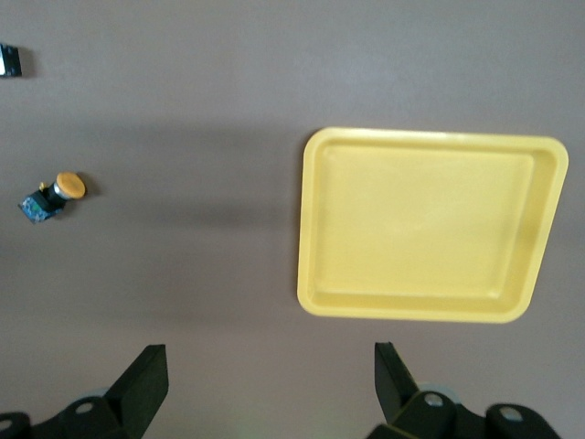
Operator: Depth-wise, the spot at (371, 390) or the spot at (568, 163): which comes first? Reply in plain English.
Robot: The nearer to the camera, of the spot at (371, 390) and the spot at (568, 163), is the spot at (568, 163).
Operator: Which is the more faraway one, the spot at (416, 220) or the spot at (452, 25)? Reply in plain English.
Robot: Of the spot at (416, 220) and the spot at (452, 25), the one farther from the camera is the spot at (416, 220).
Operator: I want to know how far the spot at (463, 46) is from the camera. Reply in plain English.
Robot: From where the picture was taken, the spot at (463, 46) is about 424mm away.
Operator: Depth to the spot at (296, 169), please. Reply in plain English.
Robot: The distance between the lens and the spot at (296, 169) is 475mm.
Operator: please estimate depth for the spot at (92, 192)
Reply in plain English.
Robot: Along the camera's viewing axis, the spot at (92, 192) is 489mm out.
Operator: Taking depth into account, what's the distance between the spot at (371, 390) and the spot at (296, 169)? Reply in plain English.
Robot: The real-world distance between the spot at (371, 390) and the spot at (296, 169) is approximately 388mm.
